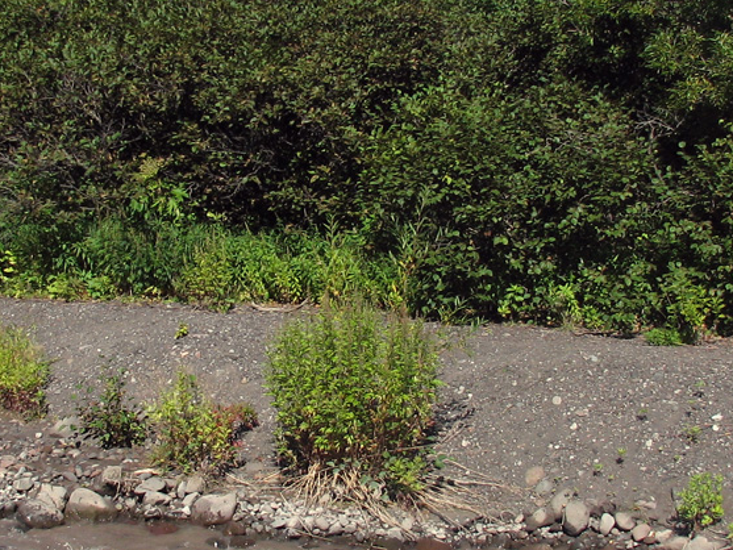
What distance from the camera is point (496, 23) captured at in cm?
1429

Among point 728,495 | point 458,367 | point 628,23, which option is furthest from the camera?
point 628,23

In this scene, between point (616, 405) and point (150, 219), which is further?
point (150, 219)

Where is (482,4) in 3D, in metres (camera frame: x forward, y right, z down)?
(16.10, 1.59, -3.79)

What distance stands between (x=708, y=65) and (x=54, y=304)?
743 cm

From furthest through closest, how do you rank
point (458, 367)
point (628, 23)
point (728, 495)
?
point (628, 23), point (458, 367), point (728, 495)

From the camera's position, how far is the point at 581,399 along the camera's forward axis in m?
9.99

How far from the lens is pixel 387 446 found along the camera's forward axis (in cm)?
945

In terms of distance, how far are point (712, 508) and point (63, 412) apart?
6088 millimetres

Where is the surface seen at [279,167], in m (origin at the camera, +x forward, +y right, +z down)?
(13.25, -1.05, -1.27)

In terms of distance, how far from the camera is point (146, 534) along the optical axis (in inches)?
353

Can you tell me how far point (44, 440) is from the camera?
34.3 ft

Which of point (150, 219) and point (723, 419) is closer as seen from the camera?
point (723, 419)

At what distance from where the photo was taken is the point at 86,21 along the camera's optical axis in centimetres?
1453

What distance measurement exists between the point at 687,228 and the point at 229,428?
466cm

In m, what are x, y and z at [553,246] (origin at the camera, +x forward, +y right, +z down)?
(11.49, 1.85, -0.28)

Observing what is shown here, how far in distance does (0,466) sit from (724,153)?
7437 millimetres

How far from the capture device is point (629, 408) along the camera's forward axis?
32.1ft

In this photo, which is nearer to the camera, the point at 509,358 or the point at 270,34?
the point at 509,358

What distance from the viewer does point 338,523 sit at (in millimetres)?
9029

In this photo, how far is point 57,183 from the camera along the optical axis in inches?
527

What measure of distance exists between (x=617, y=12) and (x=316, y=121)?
344cm

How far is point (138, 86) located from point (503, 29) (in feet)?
14.9
